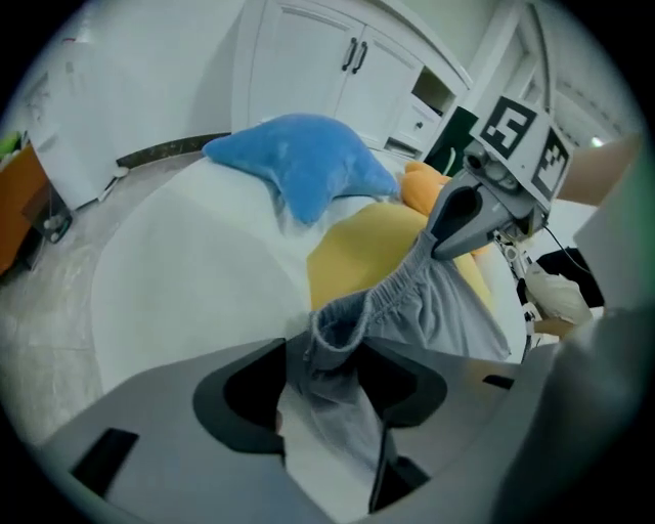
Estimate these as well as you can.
Question: depth of pixel x=425, y=151
Roughly is fine. Write numbers in words.
Answer: Seven hundred ninety-one millimetres

Question: depth of pixel x=364, y=129
Roughly is fine. Write numbers in words.
Answer: Six hundred twenty-six millimetres

Question: Let me check the distance from pixel x=425, y=151 to pixel x=364, y=129. Roughly is fine. Write numbers in words.
Answer: Four hundred ninety-six millimetres

